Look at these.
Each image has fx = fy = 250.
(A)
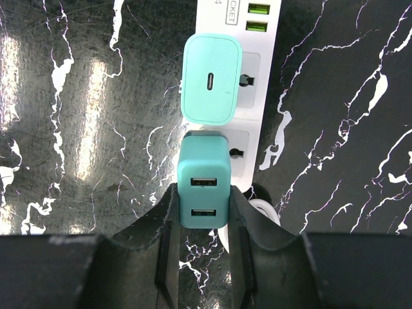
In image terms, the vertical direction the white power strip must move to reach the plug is down.
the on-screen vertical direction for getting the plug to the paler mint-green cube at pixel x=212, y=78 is up
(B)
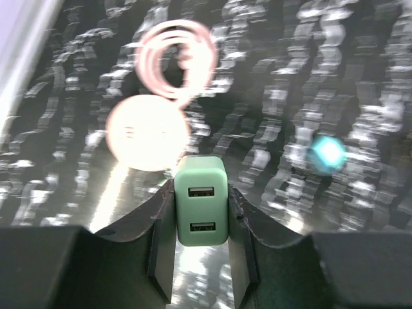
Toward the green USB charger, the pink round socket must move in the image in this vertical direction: down.
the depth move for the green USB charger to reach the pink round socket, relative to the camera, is farther
